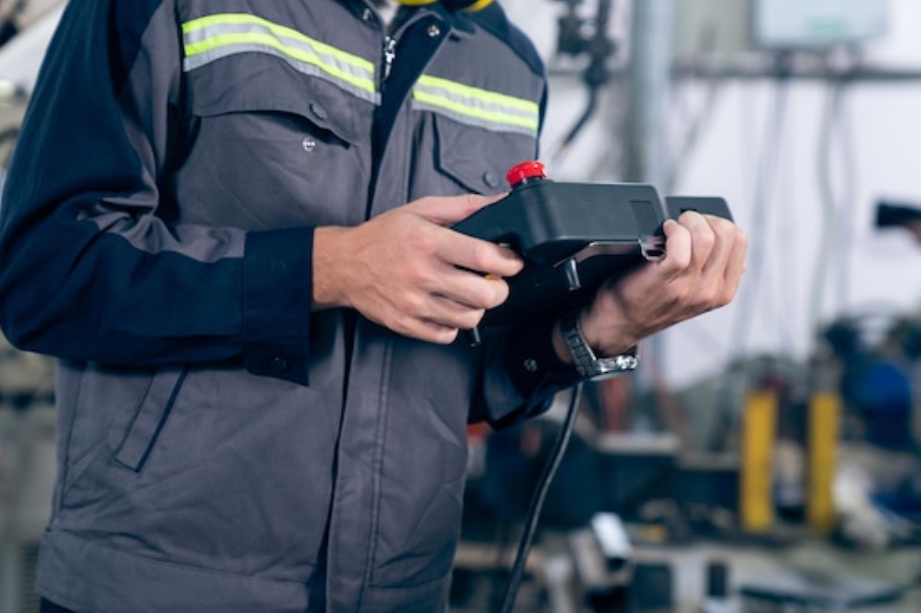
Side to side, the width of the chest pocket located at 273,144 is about 0.15 m.
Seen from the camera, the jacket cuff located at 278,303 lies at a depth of 1.19 m.
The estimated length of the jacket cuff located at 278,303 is 0.12 m.
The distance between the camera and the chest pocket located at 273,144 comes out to 1.28 m.
